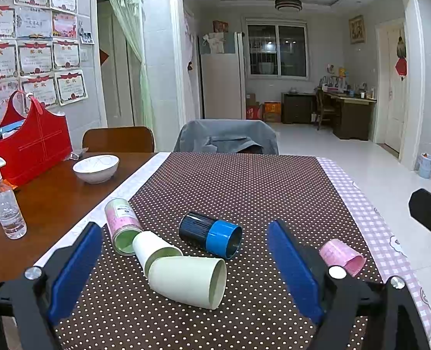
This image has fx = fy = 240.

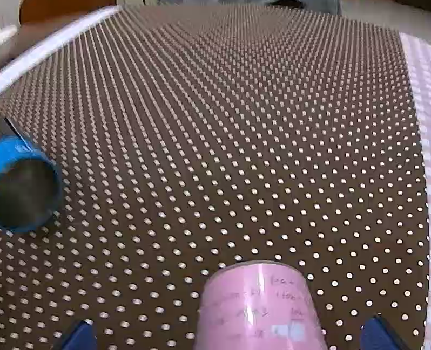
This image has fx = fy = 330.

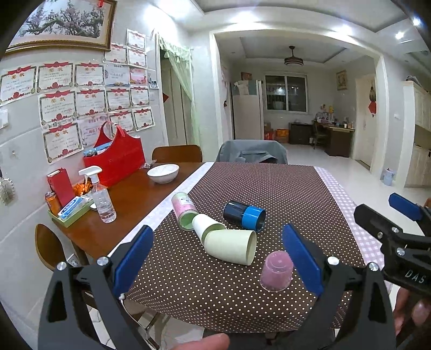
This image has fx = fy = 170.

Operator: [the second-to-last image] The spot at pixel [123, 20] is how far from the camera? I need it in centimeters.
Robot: 62.9
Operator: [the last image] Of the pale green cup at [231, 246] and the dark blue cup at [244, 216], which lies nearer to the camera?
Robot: pale green cup
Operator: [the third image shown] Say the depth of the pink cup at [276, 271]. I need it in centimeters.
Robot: 24.1
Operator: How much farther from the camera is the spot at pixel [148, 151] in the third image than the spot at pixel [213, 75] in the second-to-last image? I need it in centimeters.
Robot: 108.9
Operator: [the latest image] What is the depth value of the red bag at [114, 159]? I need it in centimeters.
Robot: 84.3
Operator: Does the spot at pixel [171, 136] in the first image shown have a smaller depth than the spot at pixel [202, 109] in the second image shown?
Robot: no
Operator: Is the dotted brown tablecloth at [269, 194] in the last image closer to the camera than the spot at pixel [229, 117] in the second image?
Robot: no
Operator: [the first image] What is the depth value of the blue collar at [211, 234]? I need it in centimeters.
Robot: 42.1
